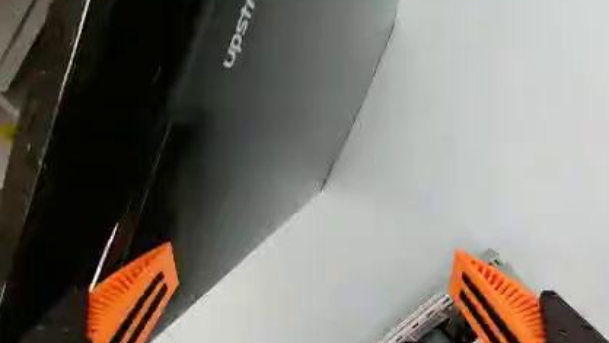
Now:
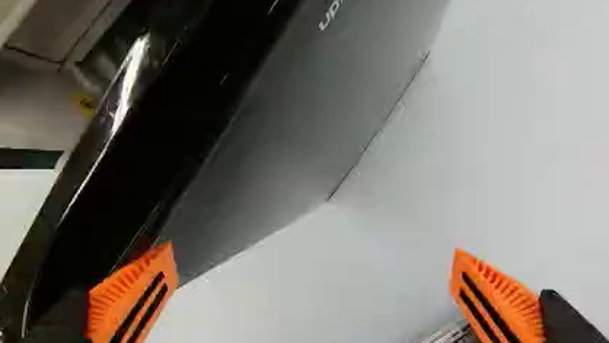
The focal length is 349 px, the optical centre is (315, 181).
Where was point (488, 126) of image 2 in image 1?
[463, 90]
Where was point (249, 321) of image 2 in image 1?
[249, 308]
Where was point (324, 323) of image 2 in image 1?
[320, 302]
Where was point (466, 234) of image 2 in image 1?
[450, 201]
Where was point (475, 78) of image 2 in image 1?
[446, 42]
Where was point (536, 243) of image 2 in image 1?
[520, 203]
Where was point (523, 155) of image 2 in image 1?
[501, 116]
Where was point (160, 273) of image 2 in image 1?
on the gripper
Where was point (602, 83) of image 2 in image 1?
[576, 33]
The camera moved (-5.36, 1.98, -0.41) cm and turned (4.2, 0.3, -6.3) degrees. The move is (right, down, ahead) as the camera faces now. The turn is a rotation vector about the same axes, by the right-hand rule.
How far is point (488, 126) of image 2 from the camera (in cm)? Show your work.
Match in image 1: (463, 90)
Lens distortion: small
Corrected for the turn = (463, 90) rotated by (-4.2, -0.3, 6.3) degrees = (466, 133)
Parallax in x = 466 − 488 = -22 px
Pixels from centre = 466 − 315 = 151 px
Depth = (focal length × move right − pixels from centre × move ahead) / parallax = (349 × (-5.36) − 151 × (-0.41)) / (-22) = (-1870.64 − (-61.91)) / (-22) = -1808.73 / (-22) = 82.2 cm
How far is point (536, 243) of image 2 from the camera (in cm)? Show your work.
Match in image 1: (520, 203)
Lens distortion: small
Corrected for the turn = (520, 203) rotated by (-4.2, -0.3, 6.3) degrees = (514, 251)
Parallax in x = 514 − 536 = -22 px
Pixels from centre = 514 − 315 = 199 px
Depth = (focal length × move right − pixels from centre × move ahead) / parallax = (349 × (-5.36) − 199 × (-0.41)) / (-22) = (-1870.64 − (-81.59)) / (-22) = -1789.05 / (-22) = 81.3 cm
